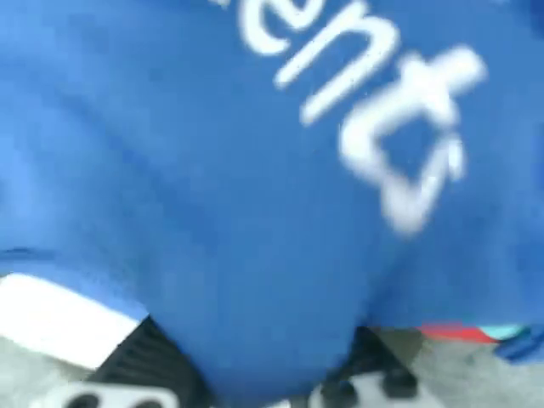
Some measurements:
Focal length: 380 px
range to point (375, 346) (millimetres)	90
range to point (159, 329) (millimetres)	100
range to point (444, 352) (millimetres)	178
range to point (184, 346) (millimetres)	98
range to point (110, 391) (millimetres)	74
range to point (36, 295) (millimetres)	179
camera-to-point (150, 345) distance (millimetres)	91
